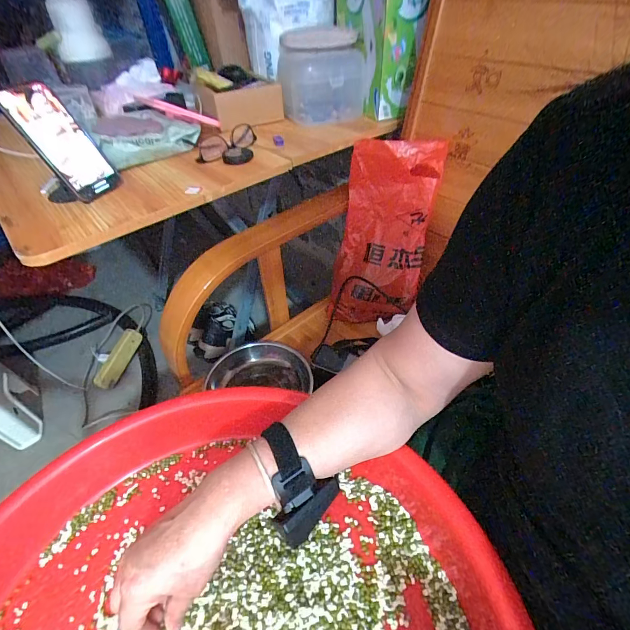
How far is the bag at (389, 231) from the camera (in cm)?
71.3
